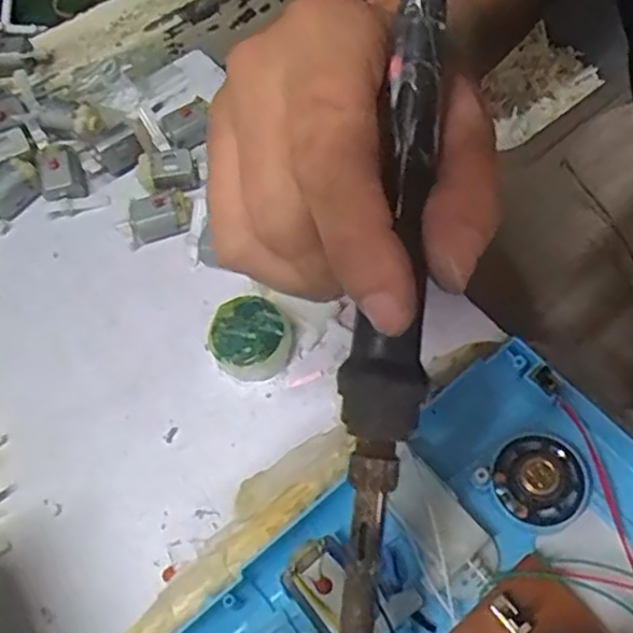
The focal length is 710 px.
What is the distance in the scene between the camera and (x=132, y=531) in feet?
0.904

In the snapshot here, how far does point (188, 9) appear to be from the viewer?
15.85 inches

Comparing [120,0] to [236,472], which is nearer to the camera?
[236,472]

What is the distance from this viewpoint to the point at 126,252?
1.108 feet

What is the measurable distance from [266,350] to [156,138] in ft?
0.470

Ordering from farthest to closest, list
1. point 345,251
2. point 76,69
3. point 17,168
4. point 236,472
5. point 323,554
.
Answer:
1. point 76,69
2. point 17,168
3. point 236,472
4. point 323,554
5. point 345,251

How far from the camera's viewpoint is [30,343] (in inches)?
12.52

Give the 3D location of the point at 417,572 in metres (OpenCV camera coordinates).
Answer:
(0.031, 0.078, 0.221)

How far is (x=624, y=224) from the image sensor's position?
36.4 centimetres

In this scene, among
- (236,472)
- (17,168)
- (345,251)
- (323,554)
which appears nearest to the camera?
(345,251)

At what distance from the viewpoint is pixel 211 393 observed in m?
0.299

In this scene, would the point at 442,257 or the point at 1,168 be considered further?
the point at 1,168

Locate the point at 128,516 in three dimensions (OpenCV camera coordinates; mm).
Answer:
(-71, 76, 279)

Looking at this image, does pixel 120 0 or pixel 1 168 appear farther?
pixel 120 0

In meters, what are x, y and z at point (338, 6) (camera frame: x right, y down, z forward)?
(0.006, -0.079, 0.175)

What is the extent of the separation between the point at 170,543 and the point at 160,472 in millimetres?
28

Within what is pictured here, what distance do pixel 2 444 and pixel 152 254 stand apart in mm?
103

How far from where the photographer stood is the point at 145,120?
0.370m

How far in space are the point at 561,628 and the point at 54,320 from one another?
9.35 inches

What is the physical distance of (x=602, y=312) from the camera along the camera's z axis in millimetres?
367

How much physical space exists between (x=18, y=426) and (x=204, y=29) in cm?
24.9

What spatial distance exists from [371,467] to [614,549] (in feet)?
0.325

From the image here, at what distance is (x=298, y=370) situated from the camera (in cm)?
29.8
